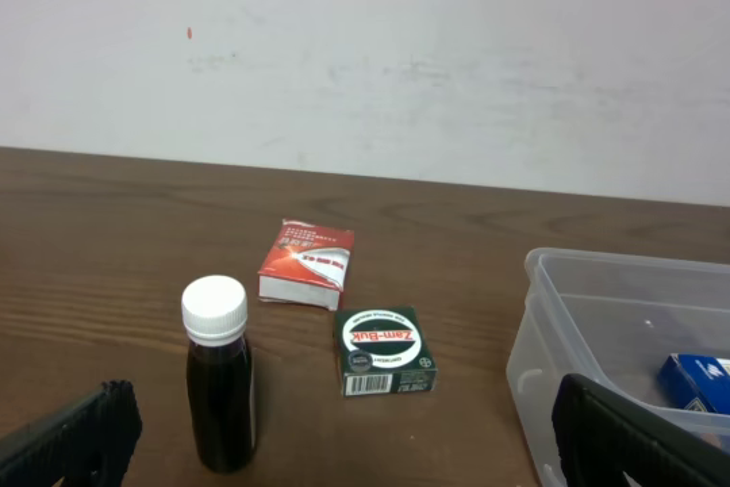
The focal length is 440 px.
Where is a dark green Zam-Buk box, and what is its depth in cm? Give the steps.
Position in the image: (384, 356)
Endpoints: (338, 353), (427, 348)
Span in the image = sqrt((427 - 338)^2 + (353 - 348)^2) = 89 px
True span: about 6.2 cm
Depth = focal length * true span / span in the image = 440 * 6.2 / 89 = 30.7 cm
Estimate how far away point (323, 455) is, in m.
0.259
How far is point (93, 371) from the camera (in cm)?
29.8
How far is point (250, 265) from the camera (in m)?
0.417
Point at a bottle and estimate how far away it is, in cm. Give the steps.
Position in the image: (219, 367)
Endpoints: (187, 376), (252, 372)
Span in the image = sqrt((252 - 187)^2 + (376 - 372)^2) = 65 px
True span: about 3.1 cm
Depth = focal length * true span / span in the image = 440 * 3.1 / 65 = 21.0 cm
